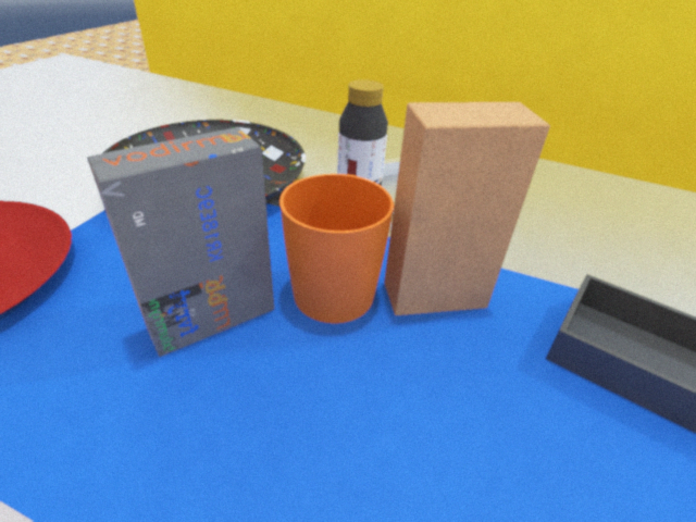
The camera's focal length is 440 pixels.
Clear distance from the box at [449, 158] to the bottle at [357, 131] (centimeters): 12.0
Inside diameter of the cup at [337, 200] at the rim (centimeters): 6.6
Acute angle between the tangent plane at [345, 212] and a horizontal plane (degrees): 86
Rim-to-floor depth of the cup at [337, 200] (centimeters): 7.5
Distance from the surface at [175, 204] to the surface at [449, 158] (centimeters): 14.3
